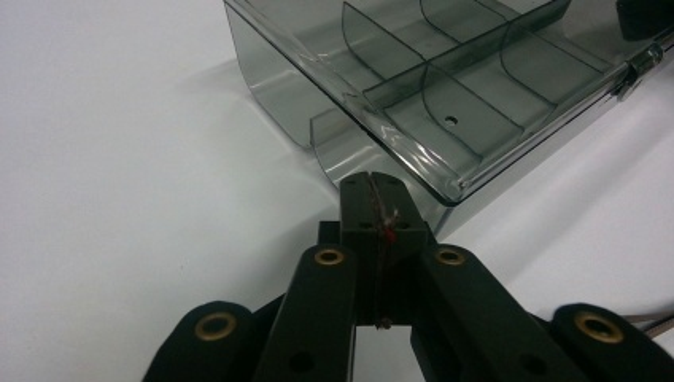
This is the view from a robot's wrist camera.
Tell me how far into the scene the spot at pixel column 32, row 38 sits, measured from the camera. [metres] It's 0.192 metres away.
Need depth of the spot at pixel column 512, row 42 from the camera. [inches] Looks like 7.2 inches.
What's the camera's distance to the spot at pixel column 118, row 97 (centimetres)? Around 16.8 centimetres.
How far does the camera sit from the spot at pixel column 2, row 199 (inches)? Roughly 5.3 inches.
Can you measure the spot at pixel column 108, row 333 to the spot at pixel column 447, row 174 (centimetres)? 11.4 centimetres
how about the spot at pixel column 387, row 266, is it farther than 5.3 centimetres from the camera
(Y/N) Y
